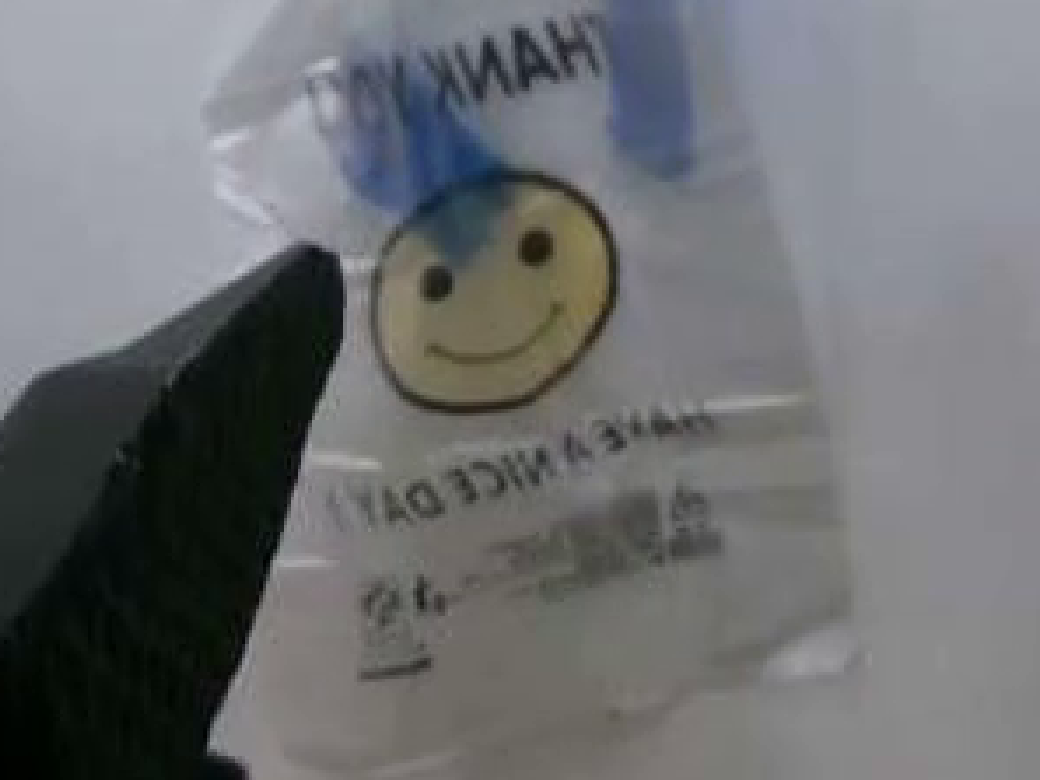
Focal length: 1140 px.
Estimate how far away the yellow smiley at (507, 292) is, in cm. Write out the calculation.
Real size ~ 11.7 cm
Endpoints: (372, 292), (614, 292)
Size in pixels = 614 - 372 = 242 px
Distance = focal length * real size / size in pixels = 1140 * 11.7 / 242 = 55.1 cm
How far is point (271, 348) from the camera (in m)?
0.104
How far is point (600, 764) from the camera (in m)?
0.615
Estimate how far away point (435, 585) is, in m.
0.564
